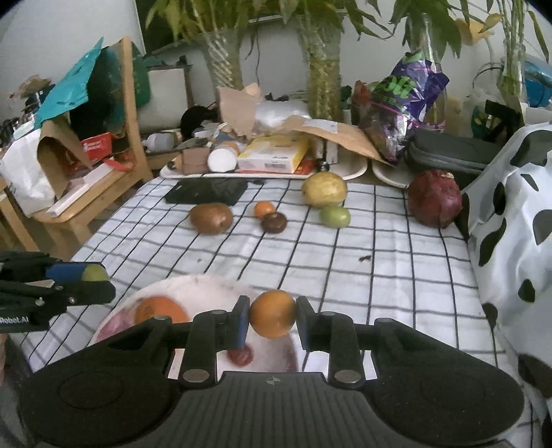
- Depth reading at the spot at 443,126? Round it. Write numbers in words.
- forty-one centimetres
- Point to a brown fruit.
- 211,217
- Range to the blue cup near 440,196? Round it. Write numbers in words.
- not in frame
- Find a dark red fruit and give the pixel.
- 434,197
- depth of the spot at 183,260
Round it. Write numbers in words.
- thirty-two centimetres
